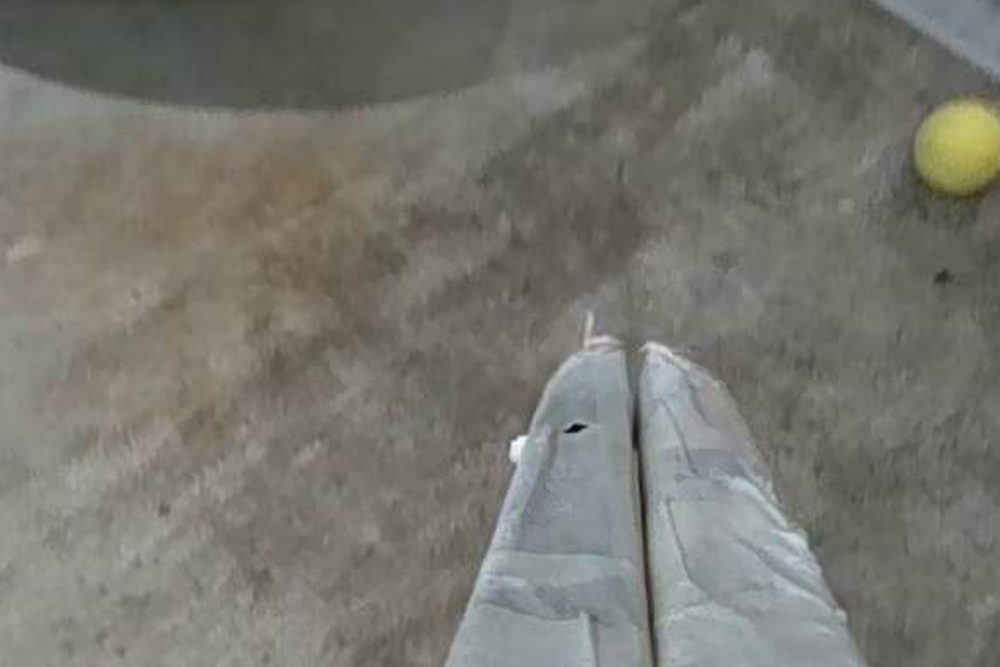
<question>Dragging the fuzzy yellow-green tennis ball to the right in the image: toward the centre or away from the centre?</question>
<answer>Away from the centre</answer>
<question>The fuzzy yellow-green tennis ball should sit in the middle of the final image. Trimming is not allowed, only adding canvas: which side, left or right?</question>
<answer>Right</answer>
